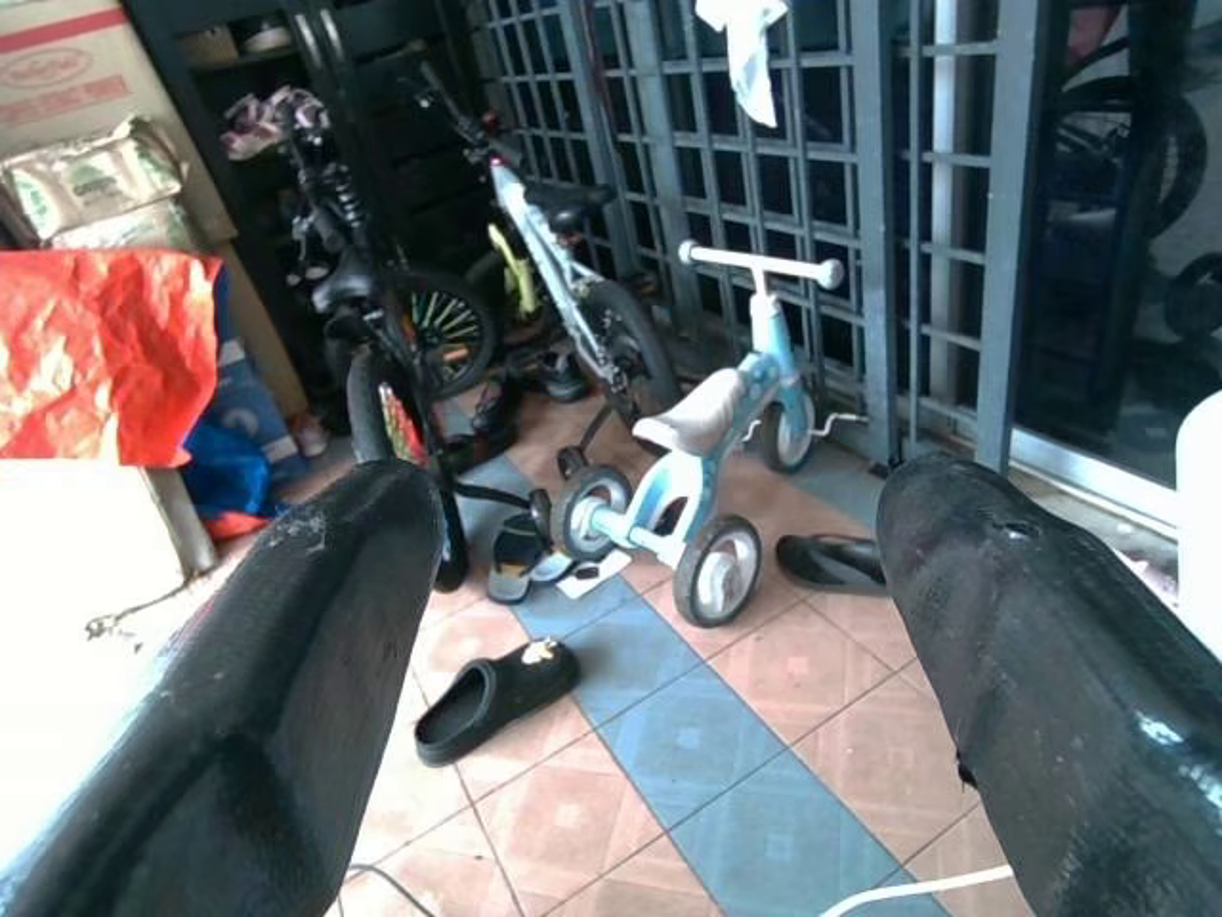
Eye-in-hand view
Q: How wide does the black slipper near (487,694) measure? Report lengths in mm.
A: Approx. 106 mm
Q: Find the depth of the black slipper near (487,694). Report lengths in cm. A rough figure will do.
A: Approx. 109 cm
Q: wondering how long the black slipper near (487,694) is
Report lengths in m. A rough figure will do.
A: Approx. 0.25 m
